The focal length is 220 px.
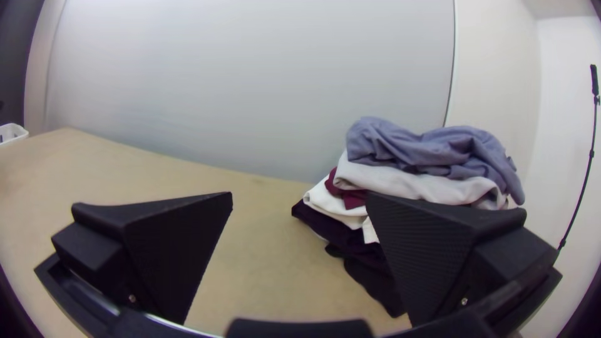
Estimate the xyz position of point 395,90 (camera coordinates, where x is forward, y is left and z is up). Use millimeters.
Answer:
(616, -296, 167)

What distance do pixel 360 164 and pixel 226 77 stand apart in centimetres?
45.6

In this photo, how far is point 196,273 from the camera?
0.066 metres

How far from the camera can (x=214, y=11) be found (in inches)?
20.00

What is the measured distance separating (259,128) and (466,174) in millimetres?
517

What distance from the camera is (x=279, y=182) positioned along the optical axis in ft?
1.776

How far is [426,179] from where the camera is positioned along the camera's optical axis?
0.233 metres

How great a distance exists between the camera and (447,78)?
0.623 meters

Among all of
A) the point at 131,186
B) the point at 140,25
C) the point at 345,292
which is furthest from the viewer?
the point at 140,25

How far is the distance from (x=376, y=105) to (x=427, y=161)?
1.369ft

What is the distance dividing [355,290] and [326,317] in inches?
2.46

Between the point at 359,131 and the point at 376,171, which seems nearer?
the point at 376,171

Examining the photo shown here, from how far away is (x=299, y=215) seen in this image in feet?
1.168

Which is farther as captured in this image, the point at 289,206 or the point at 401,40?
the point at 401,40

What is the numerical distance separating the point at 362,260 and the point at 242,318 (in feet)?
0.577

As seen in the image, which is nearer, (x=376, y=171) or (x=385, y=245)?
(x=385, y=245)

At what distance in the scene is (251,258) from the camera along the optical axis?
25.5 centimetres

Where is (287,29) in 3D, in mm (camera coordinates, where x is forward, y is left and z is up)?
(546, 38, 321)

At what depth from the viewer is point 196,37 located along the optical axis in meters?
0.522

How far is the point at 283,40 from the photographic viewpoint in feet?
1.814

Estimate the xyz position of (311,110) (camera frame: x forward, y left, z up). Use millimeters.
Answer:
(606, -29, 94)

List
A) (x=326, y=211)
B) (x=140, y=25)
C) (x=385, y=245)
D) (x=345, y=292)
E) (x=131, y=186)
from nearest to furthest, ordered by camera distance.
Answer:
(x=385, y=245) → (x=345, y=292) → (x=326, y=211) → (x=131, y=186) → (x=140, y=25)

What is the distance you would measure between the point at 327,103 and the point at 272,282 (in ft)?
1.611
